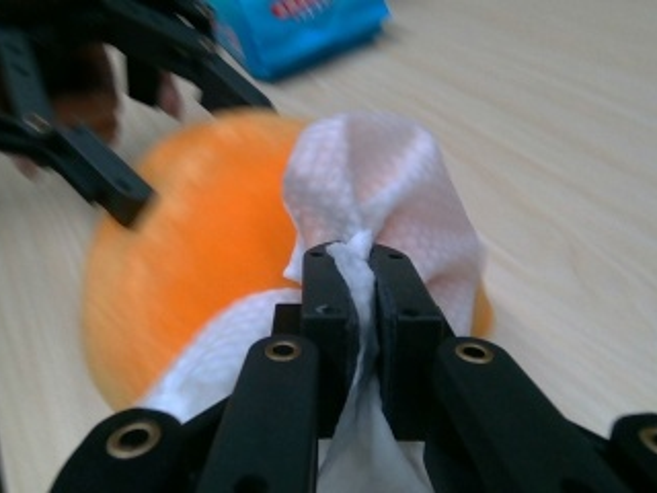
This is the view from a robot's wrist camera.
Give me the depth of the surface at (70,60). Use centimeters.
19.3 centimeters.
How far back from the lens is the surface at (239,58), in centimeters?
34.8 centimeters.
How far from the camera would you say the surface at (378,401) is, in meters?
0.083 meters.
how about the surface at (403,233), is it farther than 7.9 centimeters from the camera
Yep.
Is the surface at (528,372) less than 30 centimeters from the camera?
Yep.
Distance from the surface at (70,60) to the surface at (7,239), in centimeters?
13.2 centimeters.
